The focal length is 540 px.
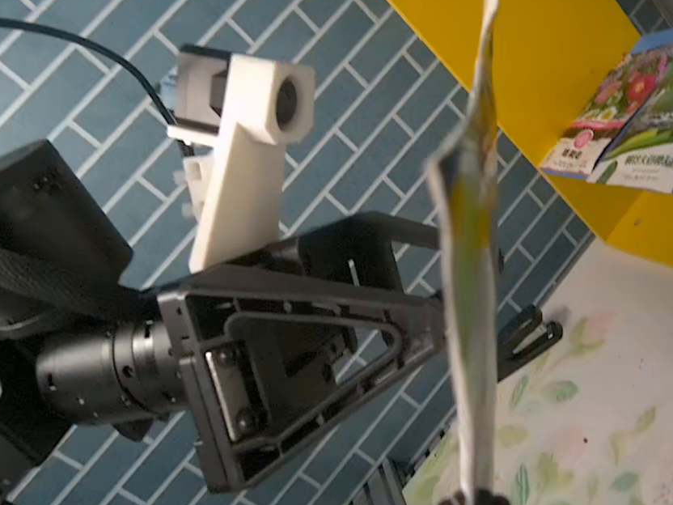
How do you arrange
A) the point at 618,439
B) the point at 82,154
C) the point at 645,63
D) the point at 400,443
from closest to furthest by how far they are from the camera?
the point at 618,439, the point at 645,63, the point at 82,154, the point at 400,443

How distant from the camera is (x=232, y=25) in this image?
25.25 inches

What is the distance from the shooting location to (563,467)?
0.49 m

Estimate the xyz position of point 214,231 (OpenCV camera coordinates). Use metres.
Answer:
(-0.043, -0.008, 0.223)

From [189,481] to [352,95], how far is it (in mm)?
483

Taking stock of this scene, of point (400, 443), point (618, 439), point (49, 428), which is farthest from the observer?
point (400, 443)

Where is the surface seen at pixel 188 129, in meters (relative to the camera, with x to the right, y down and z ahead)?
(-0.057, -0.048, 0.238)

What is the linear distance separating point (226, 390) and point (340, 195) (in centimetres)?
53.0

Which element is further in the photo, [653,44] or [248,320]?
[653,44]

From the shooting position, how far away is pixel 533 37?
21.81 inches

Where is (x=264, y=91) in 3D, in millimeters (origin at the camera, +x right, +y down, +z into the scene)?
(-24, -55, 205)

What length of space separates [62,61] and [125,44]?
6.1 centimetres

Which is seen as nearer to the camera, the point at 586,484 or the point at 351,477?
the point at 586,484

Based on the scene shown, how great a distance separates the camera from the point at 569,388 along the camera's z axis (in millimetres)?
546

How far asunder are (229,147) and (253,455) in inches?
3.93

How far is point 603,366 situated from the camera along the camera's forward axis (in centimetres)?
52.4

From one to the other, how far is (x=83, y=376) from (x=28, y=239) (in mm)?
58

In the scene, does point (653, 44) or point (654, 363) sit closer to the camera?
point (654, 363)

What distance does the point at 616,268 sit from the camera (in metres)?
0.59

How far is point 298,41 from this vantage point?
0.65 m

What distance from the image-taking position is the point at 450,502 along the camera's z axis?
0.09 metres

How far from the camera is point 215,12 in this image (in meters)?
0.64

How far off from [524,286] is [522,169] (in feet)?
0.52
